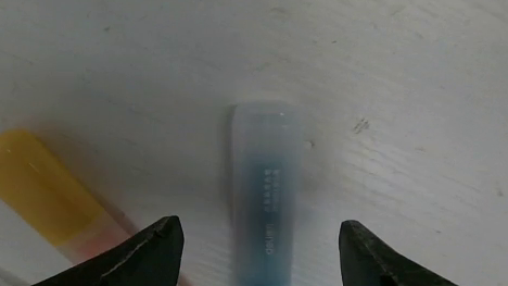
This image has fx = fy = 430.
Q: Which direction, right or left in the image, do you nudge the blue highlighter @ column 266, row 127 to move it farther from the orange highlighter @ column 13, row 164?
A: right
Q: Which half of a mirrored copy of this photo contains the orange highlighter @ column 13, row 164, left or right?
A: right
